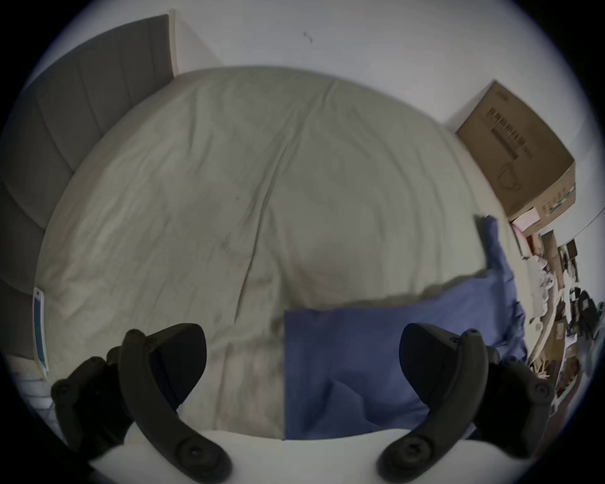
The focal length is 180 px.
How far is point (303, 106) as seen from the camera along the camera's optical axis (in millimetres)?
316

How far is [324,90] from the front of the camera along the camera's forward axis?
39.0cm

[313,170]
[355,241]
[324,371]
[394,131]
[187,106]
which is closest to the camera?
[324,371]

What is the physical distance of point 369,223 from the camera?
0.685 feet

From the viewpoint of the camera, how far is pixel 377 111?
1.296ft

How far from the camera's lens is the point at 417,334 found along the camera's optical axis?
0.065 metres

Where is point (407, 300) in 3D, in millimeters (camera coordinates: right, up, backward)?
(120, -66, -177)

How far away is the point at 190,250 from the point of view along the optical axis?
15.6 cm

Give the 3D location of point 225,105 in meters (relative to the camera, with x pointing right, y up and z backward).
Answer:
(-0.161, 0.288, -0.279)

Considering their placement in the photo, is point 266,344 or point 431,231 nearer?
point 266,344

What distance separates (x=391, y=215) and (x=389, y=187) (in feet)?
0.186

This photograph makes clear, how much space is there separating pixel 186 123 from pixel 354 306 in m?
0.397

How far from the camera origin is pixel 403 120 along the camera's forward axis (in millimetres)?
417

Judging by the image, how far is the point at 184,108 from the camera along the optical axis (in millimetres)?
261

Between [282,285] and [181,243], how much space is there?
11.3 cm

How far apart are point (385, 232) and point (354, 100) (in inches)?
17.29

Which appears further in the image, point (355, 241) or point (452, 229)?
point (452, 229)

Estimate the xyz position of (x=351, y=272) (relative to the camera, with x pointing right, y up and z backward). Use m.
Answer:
(0.050, -0.030, -0.178)

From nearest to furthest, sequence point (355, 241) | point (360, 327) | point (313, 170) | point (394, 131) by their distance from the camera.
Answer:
1. point (360, 327)
2. point (355, 241)
3. point (313, 170)
4. point (394, 131)

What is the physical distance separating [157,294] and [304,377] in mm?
158

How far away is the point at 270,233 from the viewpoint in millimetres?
179

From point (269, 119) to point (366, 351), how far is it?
1.220ft

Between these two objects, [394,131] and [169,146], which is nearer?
[169,146]
